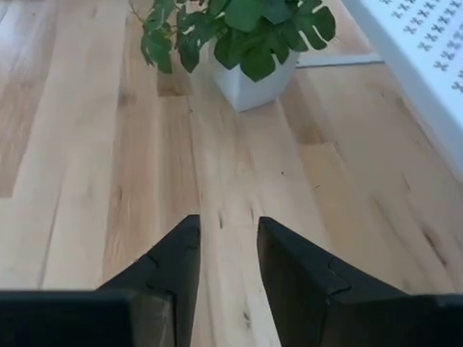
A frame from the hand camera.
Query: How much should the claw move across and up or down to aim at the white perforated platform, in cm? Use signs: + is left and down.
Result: [-11.5, -6.6]
